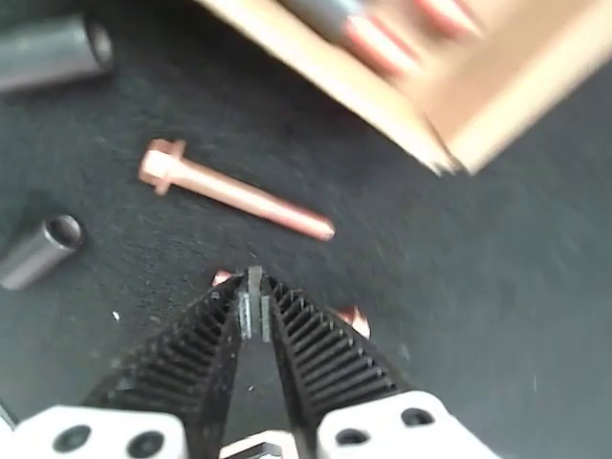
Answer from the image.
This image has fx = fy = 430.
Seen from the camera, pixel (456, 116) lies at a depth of 5 inches.
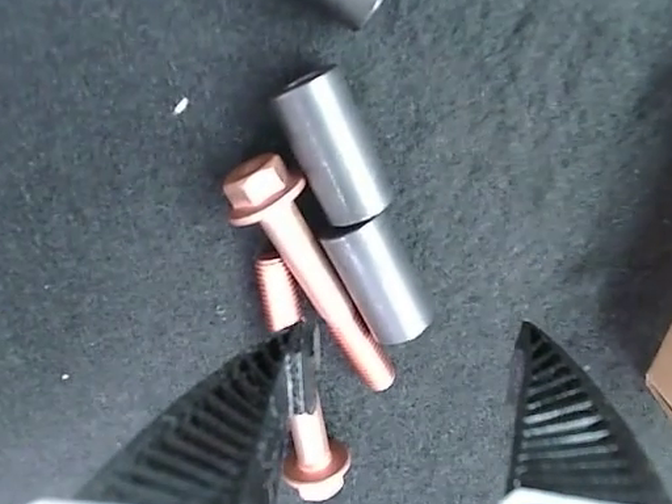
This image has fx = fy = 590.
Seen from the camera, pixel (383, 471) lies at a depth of 8 inches.
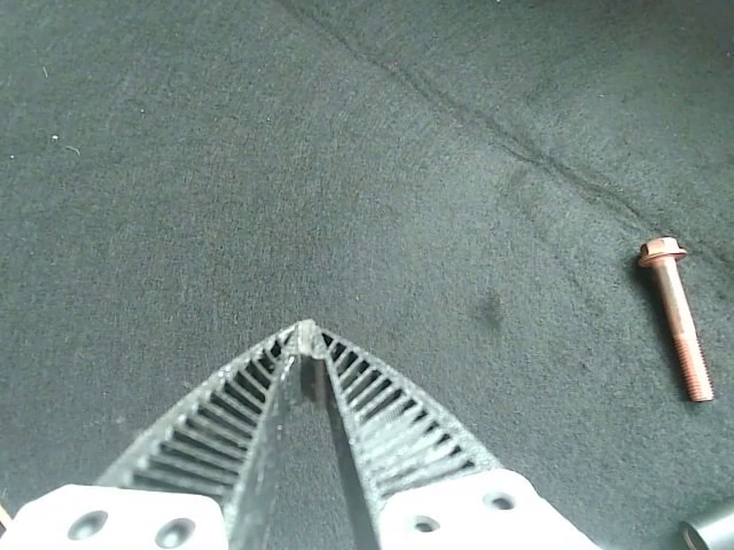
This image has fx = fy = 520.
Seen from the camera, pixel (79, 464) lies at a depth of 9 inches.
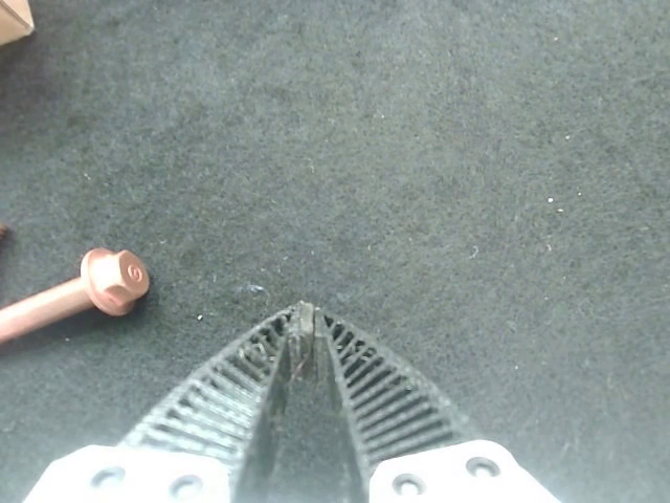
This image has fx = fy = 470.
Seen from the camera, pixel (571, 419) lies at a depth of 5 inches.
